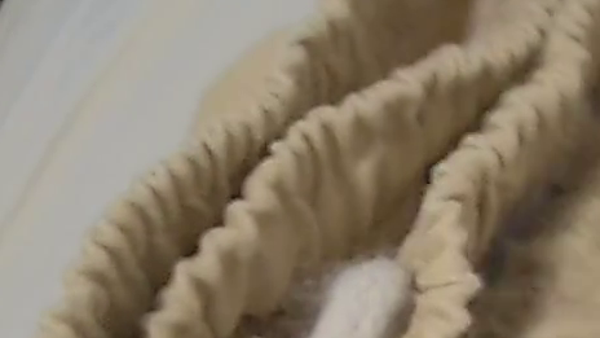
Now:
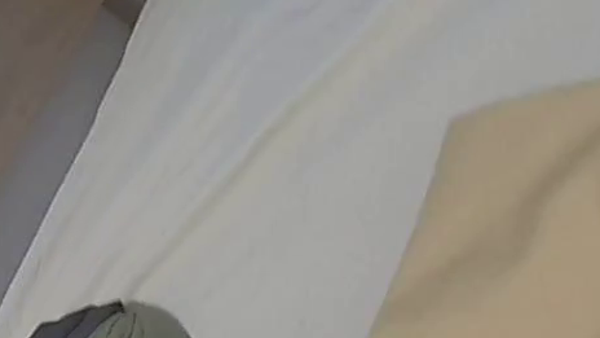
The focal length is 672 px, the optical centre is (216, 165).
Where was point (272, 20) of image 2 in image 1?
[88, 11]
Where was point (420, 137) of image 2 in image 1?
[186, 120]
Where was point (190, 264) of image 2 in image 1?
out of view
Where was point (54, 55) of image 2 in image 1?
out of view
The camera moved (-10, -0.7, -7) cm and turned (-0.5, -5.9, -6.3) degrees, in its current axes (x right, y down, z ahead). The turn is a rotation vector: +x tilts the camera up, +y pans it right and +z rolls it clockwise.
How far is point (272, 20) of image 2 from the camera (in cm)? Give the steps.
Match in image 1: (88, 11)
Lens distortion: small
Without the rotation = (88, 11) rotated by (0.5, 5.9, 6.3) degrees = (176, -2)
Parallax in x = 176 - 272 = -96 px
Pixels from centre = 176 - 216 = -40 px
Depth = (focal length × move right - pixels from centre × move ahead) / parallax = (672 × (-10) - (-40) × (-7)) / (-96) = (-6720 - 280) / (-96) = -7000 / (-96) = 72.9 cm
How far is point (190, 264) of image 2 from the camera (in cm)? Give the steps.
Match in image 1: out of view, so can't triangulate
Depth ≈ 53.8 cm
